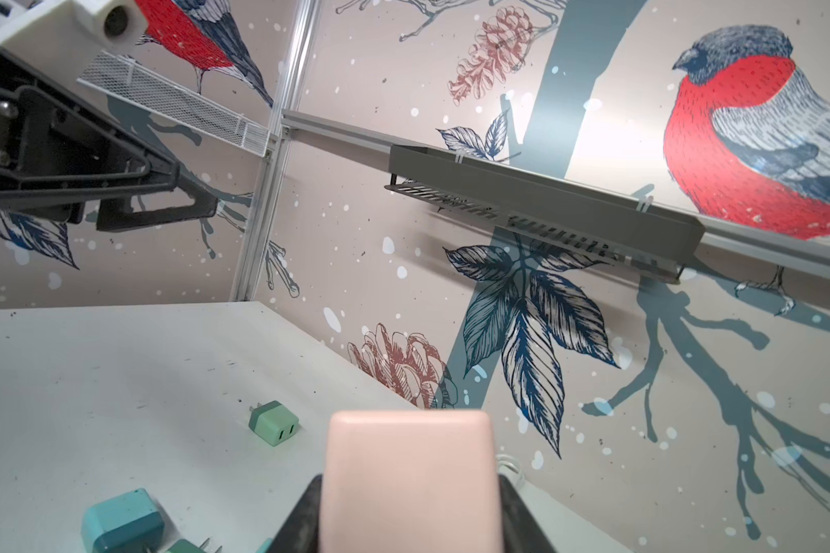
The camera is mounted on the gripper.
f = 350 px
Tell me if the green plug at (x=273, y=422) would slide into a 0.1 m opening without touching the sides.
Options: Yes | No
Yes
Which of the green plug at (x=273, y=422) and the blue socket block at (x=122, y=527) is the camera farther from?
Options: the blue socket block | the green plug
the green plug
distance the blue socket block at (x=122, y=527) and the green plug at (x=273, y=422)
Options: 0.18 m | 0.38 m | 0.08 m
0.18 m
